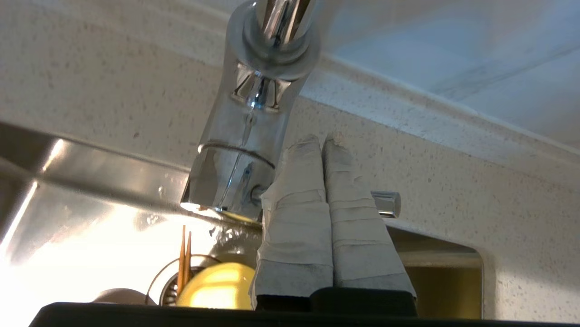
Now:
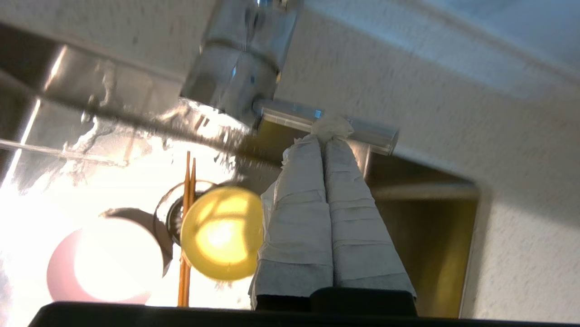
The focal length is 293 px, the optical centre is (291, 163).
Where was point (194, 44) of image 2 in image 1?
[192, 135]
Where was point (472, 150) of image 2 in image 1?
[468, 218]
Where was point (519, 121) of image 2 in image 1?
[509, 186]
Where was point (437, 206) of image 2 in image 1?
[440, 275]
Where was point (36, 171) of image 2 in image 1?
[26, 252]
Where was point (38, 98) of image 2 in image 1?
[35, 180]
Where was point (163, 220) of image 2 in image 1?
[155, 300]
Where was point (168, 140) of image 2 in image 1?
[163, 214]
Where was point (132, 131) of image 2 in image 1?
[128, 207]
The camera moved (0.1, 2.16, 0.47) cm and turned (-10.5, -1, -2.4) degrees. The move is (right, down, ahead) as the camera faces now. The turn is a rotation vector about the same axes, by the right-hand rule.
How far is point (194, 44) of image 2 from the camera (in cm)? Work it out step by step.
Same point in image 1: (192, 135)
Lens distortion: small
Corrected for the turn = (192, 135) rotated by (10.5, 1, 2.4) degrees = (197, 75)
Disparity in y = 75 - 44 = 31 px
Pixels from centre = 75 - 163 = -88 px
Depth = (focal length * move down - pixels from centre * move ahead) / disparity = (293 * 2.16 - (-88) * 0.47) / 31 = (632.88 - (-41.36)) / 31 = 674.24 / 31 = 21.7 cm
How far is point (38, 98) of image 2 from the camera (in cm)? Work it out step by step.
Same point in image 1: (35, 180)
Lens distortion: small
Corrected for the turn = (35, 180) rotated by (10.5, 1, 2.4) degrees = (42, 116)
Disparity in y = 116 - 98 = 18 px
Pixels from centre = 116 - 163 = -47 px
Depth = (focal length * move down - pixels from centre * move ahead) / disparity = (293 * 2.16 - (-47) * 0.47) / 18 = (632.88 - (-22.09)) / 18 = 654.97 / 18 = 36.4 cm
